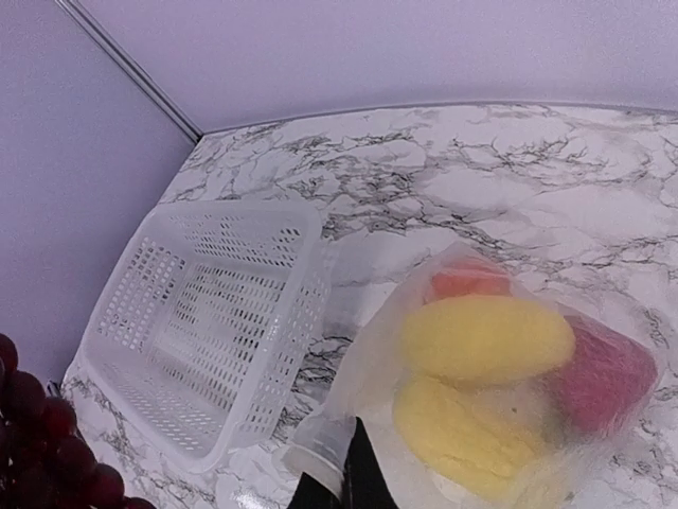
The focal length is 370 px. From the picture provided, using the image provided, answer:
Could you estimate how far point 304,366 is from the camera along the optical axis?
14.68 inches

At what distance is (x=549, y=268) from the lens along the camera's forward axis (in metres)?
0.298

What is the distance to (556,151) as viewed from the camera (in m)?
0.353

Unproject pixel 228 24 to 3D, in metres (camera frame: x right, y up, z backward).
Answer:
(-0.176, 0.392, -0.533)

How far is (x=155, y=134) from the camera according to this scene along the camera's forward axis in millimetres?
826

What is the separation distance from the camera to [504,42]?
37.1cm

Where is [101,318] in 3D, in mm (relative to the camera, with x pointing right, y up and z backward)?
(-320, -94, -437)

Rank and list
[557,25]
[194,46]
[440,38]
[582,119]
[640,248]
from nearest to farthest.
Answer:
[640,248] < [557,25] < [582,119] < [440,38] < [194,46]

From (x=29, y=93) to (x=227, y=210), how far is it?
625 mm

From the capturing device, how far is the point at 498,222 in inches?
13.75

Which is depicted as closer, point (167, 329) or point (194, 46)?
point (167, 329)

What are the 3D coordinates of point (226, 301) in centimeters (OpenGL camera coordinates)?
(-14.3, -6.9, -48.6)

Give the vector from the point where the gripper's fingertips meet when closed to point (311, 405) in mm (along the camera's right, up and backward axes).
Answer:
(-19, -103, -251)

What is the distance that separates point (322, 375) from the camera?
1.169 feet

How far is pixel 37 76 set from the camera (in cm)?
55.6

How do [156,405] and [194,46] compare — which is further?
[194,46]

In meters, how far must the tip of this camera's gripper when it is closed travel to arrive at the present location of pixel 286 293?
0.208

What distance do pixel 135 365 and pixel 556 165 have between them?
24.58 inches

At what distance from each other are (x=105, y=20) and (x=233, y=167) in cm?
49.1

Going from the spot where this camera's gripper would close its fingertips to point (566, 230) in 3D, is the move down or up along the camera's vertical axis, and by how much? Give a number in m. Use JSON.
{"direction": "up", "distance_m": 0.072}

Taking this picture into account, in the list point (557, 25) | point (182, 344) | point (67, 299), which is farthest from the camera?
point (67, 299)

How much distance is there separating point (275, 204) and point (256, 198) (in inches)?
8.84

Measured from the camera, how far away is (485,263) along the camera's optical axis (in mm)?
332

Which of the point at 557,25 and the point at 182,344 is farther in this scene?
the point at 182,344

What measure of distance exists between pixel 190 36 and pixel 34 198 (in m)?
0.478

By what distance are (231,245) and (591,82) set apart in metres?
0.525

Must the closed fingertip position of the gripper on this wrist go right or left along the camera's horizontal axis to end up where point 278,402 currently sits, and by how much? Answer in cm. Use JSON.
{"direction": "left", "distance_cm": 5.4}
